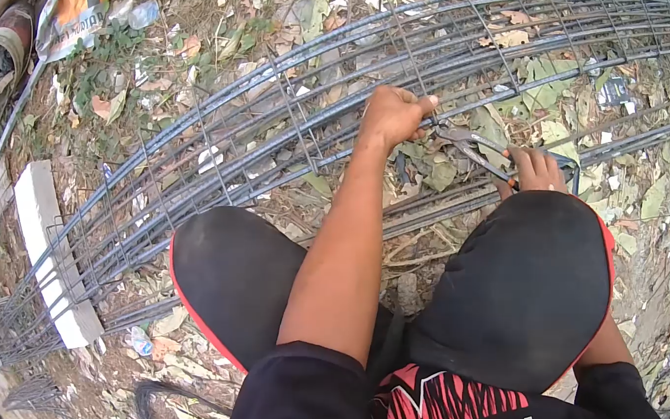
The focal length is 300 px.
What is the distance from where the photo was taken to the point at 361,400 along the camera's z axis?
0.681ft

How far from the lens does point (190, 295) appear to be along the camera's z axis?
0.24 m

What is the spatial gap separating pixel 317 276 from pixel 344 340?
0.192 feet

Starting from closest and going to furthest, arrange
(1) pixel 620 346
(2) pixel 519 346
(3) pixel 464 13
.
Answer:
(2) pixel 519 346 < (1) pixel 620 346 < (3) pixel 464 13

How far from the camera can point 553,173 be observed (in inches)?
12.77

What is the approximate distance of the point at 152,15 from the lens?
0.53 meters

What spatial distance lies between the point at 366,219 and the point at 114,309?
885mm

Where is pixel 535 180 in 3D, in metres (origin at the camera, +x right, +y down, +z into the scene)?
(0.248, -0.041, 0.319)

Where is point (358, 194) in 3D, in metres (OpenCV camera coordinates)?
(0.024, -0.015, 0.306)

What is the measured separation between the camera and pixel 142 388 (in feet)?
2.55

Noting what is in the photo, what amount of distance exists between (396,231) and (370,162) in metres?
0.26

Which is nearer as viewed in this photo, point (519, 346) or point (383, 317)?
point (519, 346)

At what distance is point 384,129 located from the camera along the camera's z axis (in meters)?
0.34

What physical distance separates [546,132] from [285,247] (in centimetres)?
52.1

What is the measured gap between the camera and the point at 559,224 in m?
0.14

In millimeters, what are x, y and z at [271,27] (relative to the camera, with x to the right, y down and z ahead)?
(-141, -376, 536)

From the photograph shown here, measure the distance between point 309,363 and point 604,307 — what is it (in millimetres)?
221

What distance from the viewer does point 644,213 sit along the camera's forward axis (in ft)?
1.47

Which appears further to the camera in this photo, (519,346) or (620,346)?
(620,346)

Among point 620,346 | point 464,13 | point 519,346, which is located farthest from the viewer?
point 464,13

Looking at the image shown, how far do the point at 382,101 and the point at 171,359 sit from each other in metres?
0.85

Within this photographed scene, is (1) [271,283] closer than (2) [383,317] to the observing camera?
Yes

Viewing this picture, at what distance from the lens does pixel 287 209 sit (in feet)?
1.94
